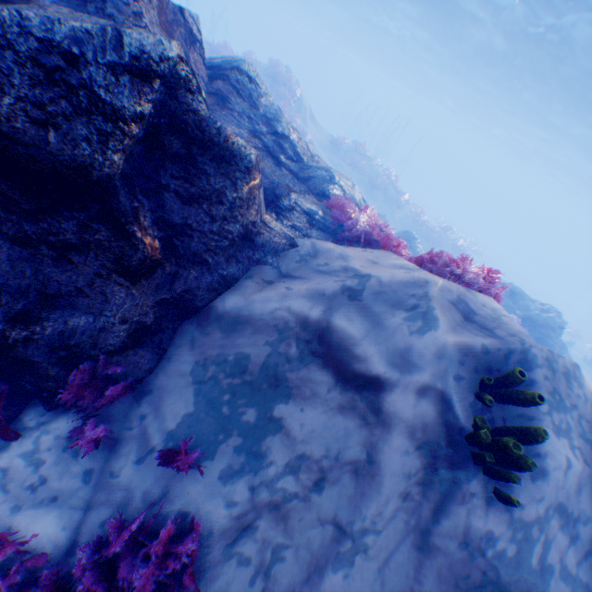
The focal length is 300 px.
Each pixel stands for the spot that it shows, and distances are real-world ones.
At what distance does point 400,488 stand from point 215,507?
1.88m

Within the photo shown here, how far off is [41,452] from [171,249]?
245 cm

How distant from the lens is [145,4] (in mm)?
3947

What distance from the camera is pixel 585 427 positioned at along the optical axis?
11.3ft

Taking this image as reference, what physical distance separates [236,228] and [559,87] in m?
28.6

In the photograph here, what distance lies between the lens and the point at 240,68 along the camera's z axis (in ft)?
18.6

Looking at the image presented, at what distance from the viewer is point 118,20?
3.74 metres

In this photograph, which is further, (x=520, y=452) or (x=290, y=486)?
(x=290, y=486)

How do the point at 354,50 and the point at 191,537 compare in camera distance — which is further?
the point at 354,50

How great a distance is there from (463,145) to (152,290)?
288ft

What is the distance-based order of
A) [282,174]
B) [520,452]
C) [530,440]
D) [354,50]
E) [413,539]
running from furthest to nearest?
[354,50]
[282,174]
[413,539]
[530,440]
[520,452]

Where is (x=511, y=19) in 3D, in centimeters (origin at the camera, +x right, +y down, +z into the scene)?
(1242, -1587, 1702)

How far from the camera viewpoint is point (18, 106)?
1996mm

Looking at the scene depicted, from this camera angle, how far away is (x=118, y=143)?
2.33m

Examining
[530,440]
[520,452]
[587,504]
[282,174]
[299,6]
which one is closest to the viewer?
[520,452]

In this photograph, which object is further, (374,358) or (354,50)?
(354,50)

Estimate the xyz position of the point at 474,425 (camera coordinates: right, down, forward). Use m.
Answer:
(1.84, 1.34, 3.05)

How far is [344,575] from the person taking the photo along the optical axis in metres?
2.83

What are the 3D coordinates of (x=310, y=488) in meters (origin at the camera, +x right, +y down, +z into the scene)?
(0.15, 1.99, 3.05)

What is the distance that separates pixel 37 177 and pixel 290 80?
2340 centimetres

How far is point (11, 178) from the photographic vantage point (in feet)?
7.53

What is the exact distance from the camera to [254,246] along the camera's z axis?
430 centimetres

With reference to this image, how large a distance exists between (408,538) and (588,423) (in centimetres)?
259
